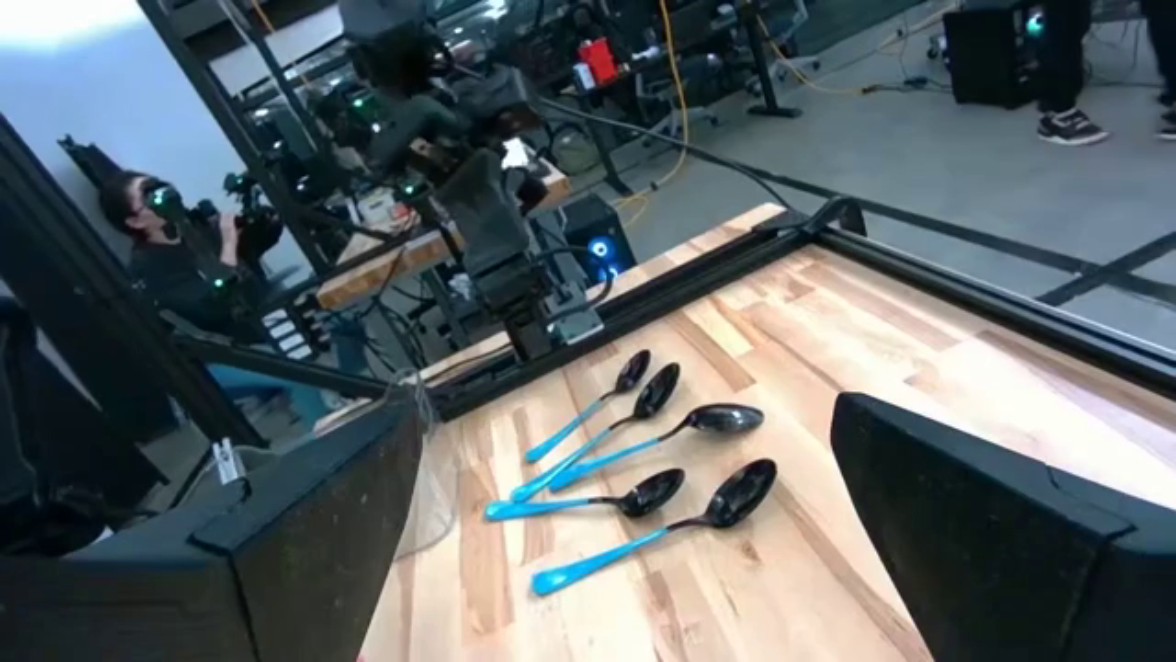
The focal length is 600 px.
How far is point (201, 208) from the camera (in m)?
1.969
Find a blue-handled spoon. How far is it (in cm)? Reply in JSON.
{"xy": [741, 493], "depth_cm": 43.3}
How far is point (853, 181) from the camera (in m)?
3.220
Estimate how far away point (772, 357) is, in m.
0.590
